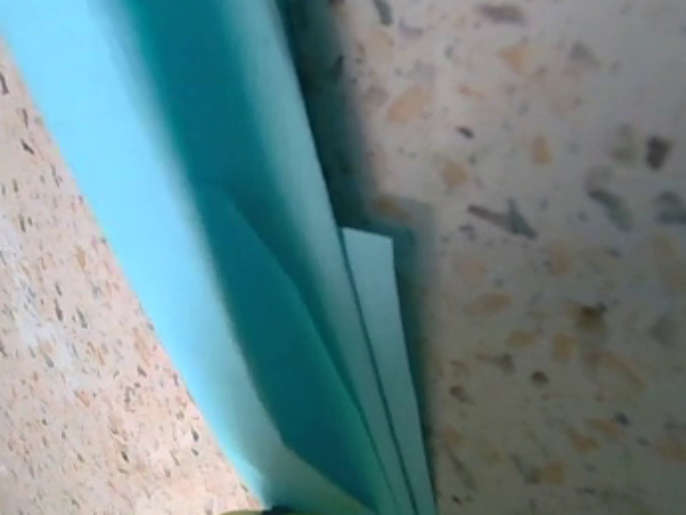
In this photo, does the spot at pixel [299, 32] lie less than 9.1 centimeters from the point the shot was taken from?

Yes

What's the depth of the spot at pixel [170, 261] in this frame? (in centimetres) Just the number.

8.1

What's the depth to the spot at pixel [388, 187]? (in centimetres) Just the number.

6.4

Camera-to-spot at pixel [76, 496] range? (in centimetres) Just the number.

16.3

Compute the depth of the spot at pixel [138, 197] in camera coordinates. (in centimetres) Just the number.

8.0

